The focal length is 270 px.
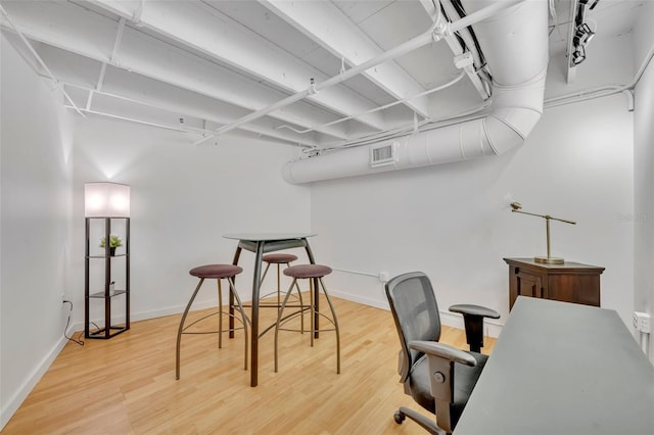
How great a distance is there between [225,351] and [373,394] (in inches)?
58.0

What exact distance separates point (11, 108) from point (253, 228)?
282cm

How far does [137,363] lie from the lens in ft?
7.96

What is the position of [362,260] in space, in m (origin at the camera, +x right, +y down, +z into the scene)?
(0.54, 0.66, 4.20)

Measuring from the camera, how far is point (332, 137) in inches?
179

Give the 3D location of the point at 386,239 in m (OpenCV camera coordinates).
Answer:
(0.85, 0.31, 3.91)

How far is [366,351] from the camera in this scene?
2.66 meters

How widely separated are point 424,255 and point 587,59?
244cm

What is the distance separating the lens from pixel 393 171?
148 inches

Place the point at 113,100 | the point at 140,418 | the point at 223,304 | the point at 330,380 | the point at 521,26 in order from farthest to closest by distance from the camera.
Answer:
the point at 223,304 > the point at 113,100 > the point at 330,380 > the point at 140,418 > the point at 521,26

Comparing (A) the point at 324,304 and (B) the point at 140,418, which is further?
(A) the point at 324,304

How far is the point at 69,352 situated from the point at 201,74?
2897 mm

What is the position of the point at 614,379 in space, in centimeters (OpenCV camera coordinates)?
(93, 52, 89)

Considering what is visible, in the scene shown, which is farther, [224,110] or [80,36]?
[224,110]

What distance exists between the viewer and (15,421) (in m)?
1.72

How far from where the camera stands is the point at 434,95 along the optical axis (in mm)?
3324

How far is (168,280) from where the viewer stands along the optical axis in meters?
3.56

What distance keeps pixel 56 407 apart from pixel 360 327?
2628 mm

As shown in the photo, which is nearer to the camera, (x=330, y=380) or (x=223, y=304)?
(x=330, y=380)

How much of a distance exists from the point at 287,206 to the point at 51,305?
3030 millimetres

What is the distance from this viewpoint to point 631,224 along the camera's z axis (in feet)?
7.59

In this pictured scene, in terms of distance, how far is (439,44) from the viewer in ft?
7.69

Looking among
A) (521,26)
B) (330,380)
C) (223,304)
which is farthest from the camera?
(223,304)
